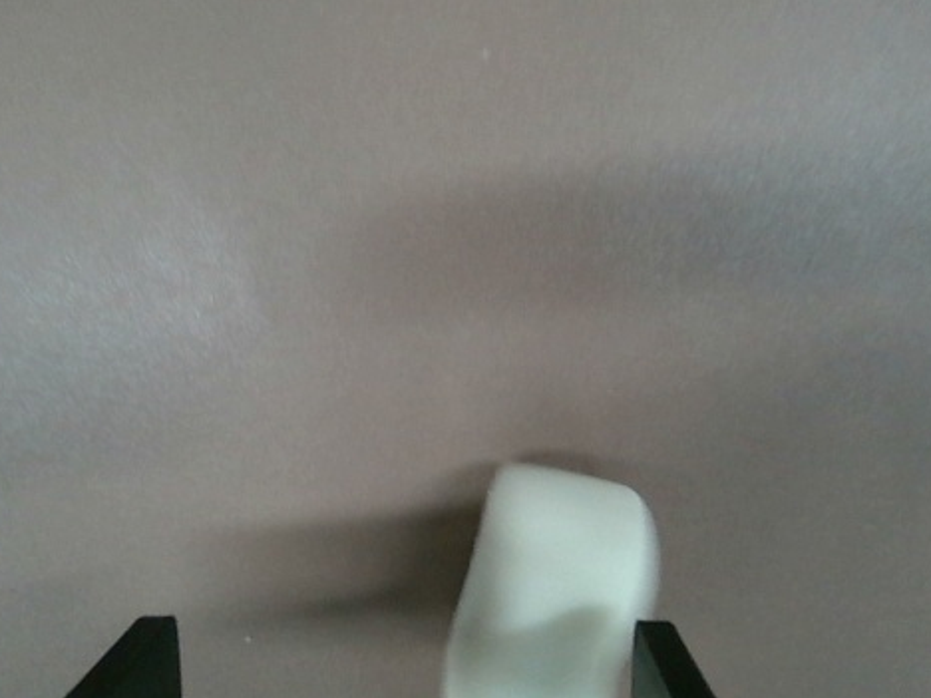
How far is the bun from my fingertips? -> 3.3 centimeters
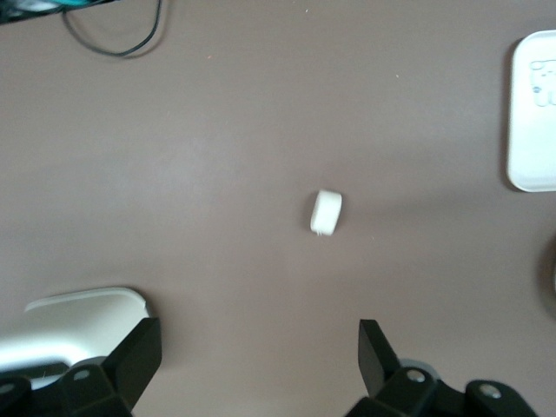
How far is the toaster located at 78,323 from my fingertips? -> 38.7 centimeters
